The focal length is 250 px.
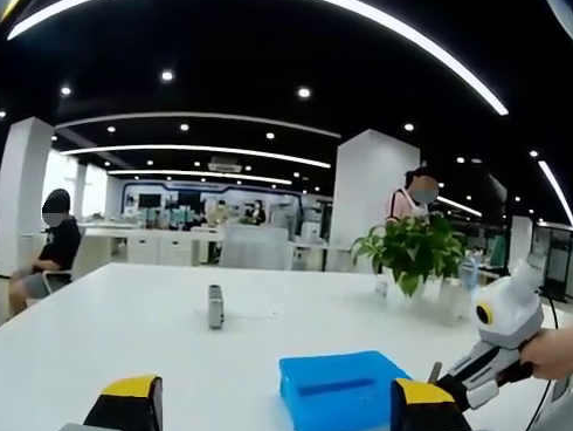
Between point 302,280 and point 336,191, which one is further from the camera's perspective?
point 336,191

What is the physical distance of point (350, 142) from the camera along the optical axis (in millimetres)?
3684

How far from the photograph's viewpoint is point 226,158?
496.9 centimetres

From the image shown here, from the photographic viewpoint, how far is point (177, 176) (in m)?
4.962

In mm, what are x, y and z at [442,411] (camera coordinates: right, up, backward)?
(60, -68, -55)

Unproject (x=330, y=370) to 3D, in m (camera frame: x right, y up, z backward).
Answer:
(0.067, -0.223, -0.305)

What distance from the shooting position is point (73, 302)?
0.437m

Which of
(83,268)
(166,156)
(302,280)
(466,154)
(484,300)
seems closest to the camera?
(484,300)

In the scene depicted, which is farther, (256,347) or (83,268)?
(83,268)

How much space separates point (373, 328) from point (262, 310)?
0.975 feet

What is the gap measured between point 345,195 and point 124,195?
15.429 ft

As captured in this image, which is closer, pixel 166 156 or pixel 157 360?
pixel 157 360

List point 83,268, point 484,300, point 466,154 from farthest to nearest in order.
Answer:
point 466,154 > point 83,268 > point 484,300

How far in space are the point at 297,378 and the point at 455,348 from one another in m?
0.422

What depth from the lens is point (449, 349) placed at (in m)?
0.419

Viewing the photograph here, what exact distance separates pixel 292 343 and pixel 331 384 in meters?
0.157

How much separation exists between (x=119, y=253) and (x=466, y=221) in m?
6.850

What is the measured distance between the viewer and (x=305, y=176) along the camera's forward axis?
5.057 m

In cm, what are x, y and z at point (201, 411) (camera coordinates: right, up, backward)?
(-10.5, -23.5, -21.8)

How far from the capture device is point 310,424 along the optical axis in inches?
7.21

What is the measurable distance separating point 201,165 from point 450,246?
510.2cm

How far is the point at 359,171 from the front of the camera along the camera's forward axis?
3.340m

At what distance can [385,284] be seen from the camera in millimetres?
910
